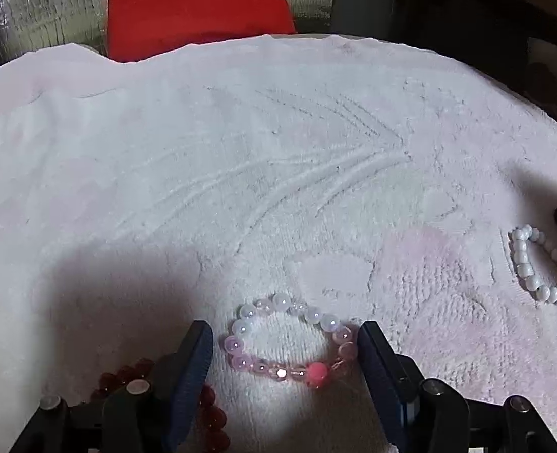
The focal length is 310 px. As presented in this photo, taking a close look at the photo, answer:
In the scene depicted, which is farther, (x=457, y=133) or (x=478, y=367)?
(x=457, y=133)

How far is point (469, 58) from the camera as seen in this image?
0.642 m

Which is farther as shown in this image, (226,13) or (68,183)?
(226,13)

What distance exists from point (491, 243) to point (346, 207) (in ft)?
0.309

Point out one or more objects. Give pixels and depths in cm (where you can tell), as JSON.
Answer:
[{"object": "pink bracelet", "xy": [290, 341]}, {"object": "white bracelet", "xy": [540, 263]}, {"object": "pink towel", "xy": [232, 164], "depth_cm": 19.5}]

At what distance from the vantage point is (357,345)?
0.115 meters

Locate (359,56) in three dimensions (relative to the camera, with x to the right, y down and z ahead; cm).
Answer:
(11.0, -23.3, 36.8)

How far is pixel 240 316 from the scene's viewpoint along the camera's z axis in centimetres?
12.7

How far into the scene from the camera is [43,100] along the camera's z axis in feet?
0.913

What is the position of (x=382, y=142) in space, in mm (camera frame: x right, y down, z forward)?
(77, -63, 215)

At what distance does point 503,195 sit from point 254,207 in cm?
18.5

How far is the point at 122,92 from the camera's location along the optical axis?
301 mm

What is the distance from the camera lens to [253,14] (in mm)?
539

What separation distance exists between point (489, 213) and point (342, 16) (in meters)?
0.880

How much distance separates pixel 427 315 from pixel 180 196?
148 millimetres

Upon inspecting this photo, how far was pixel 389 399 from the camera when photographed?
0.073m

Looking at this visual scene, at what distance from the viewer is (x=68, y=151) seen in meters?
0.221

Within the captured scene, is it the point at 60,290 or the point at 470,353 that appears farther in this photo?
the point at 60,290
